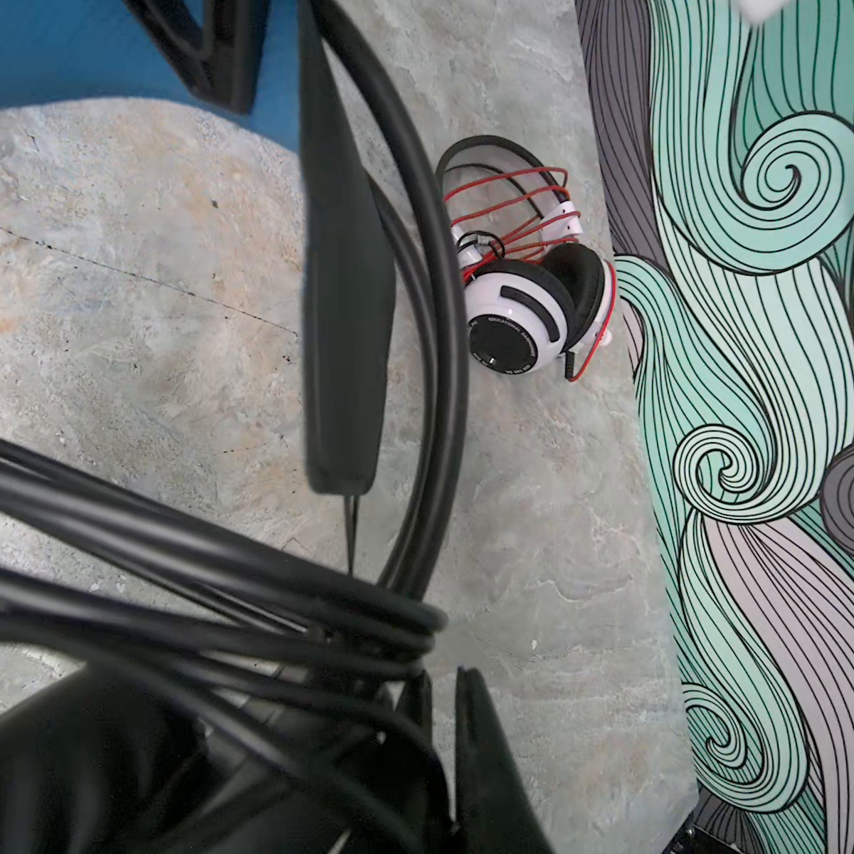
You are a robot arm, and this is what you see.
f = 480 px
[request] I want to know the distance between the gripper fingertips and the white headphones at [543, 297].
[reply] 33cm, roughly.
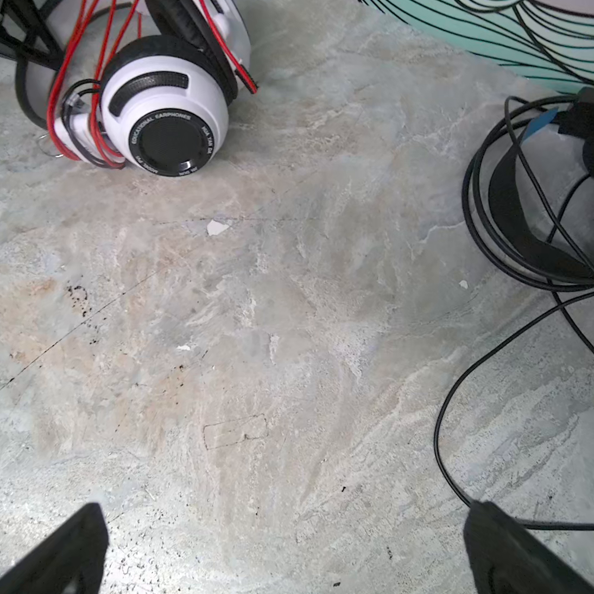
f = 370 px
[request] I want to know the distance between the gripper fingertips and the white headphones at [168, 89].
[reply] 28cm, roughly.
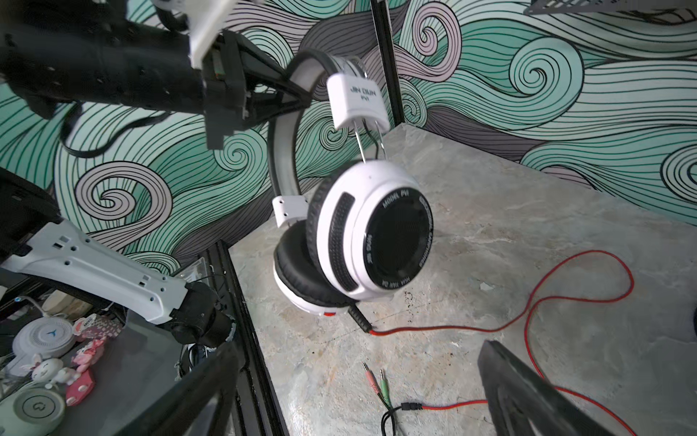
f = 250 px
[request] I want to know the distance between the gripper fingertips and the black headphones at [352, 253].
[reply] 7cm, roughly.
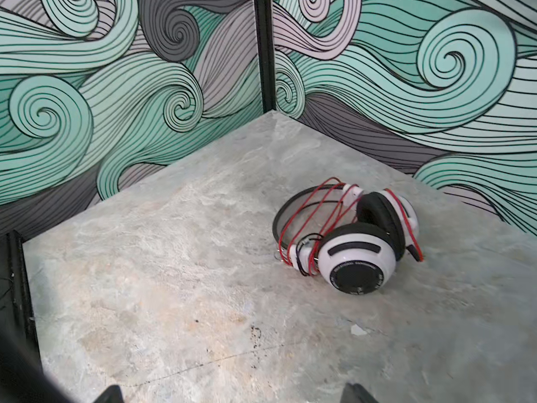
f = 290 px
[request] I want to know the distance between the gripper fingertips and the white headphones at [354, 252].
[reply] 31cm, roughly.
